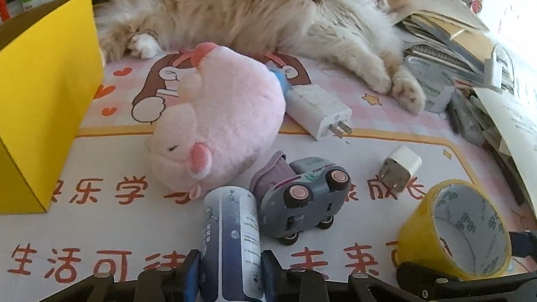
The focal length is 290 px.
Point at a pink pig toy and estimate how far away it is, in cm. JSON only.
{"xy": [221, 122], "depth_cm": 16.4}
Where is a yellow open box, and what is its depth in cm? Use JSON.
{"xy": [2, 107], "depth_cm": 12.4}
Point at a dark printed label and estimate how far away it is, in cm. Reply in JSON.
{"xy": [231, 249], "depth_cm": 12.7}
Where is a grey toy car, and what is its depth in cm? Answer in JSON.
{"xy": [303, 199], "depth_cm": 15.0}
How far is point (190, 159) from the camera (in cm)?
16.0
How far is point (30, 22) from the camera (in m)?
0.228
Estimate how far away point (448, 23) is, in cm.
31.3
